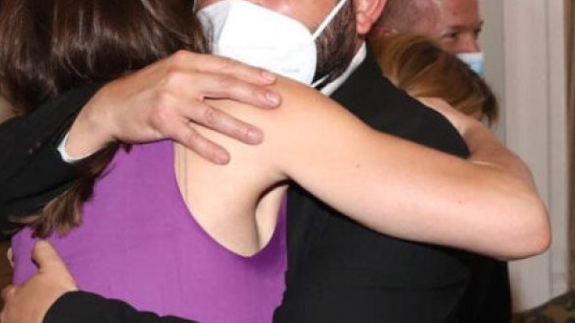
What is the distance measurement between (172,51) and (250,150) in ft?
0.67

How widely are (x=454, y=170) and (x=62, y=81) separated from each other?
0.39m

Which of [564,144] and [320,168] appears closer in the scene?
[320,168]

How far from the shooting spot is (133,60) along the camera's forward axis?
139cm

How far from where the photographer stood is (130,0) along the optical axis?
137 centimetres

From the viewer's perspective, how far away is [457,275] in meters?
1.37

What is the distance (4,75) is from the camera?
1.43 meters

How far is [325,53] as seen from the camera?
1544 millimetres

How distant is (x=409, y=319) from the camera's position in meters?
1.30

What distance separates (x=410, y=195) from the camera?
124 centimetres

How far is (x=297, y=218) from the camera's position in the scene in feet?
4.59

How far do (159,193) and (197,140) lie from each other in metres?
0.06

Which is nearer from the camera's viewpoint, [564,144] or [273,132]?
[273,132]

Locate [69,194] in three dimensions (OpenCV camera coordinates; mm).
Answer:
(-200, 30, 1349)

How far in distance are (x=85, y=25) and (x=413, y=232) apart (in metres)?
0.36

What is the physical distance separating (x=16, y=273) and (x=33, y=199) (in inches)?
3.3

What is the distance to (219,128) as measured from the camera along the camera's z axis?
1.23 meters

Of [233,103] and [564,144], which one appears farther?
[564,144]

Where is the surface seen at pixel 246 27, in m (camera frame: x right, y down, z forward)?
(-0.04, -0.14, 1.50)

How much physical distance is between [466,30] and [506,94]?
177 cm

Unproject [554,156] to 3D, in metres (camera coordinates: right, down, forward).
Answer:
(0.84, -0.02, 4.73)
